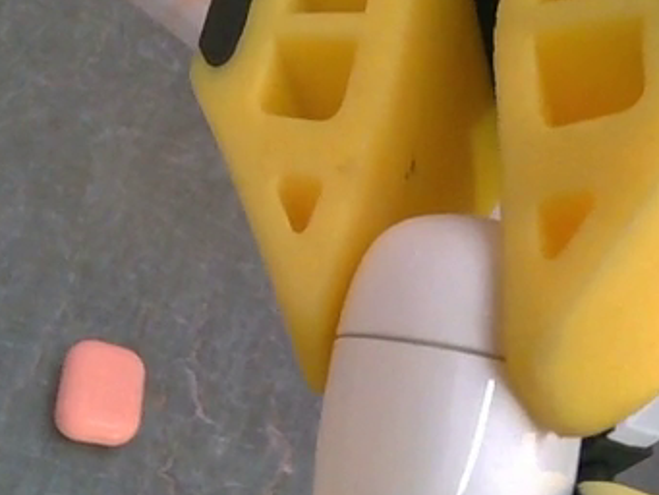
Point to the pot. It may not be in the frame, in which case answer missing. missing
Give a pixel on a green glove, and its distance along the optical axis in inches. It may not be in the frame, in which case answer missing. missing
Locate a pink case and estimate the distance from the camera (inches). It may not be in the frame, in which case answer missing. (99,393), 16.8 inches
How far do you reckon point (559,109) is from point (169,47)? I'd say 26.3 inches.
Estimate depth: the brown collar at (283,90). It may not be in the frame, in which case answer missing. missing
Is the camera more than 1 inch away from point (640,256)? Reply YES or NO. YES
